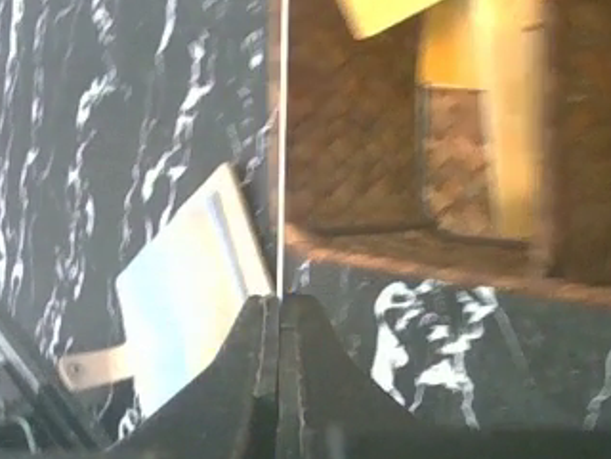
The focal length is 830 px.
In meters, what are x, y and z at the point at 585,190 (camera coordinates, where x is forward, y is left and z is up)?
(0.216, -0.073, 0.010)

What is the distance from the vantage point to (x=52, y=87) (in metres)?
0.63

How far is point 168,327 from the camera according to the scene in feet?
1.61

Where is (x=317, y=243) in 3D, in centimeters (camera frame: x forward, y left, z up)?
(28.3, -0.4, -0.5)

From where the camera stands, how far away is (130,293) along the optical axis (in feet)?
1.74

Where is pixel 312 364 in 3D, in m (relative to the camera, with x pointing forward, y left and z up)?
(0.107, -0.001, -0.017)

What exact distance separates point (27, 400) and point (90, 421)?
125 mm

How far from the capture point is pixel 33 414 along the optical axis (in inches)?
26.95

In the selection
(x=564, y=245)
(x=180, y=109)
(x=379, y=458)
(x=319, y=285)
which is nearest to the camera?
(x=379, y=458)

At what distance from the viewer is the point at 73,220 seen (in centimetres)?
60.7

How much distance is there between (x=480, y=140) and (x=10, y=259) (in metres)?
0.51

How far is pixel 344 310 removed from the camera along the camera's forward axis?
38.2 centimetres

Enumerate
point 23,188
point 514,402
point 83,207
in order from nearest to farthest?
point 514,402 → point 83,207 → point 23,188

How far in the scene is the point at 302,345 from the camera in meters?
0.11

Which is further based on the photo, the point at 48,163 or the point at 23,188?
the point at 23,188

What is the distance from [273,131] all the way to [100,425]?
286mm

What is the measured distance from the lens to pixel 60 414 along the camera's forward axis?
0.65 meters

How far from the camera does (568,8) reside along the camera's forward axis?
0.685ft

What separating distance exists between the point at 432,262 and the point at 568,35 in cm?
7.4

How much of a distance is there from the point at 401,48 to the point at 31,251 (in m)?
0.44

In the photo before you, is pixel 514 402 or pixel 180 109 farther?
pixel 180 109

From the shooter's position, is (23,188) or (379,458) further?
(23,188)

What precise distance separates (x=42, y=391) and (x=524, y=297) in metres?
0.48
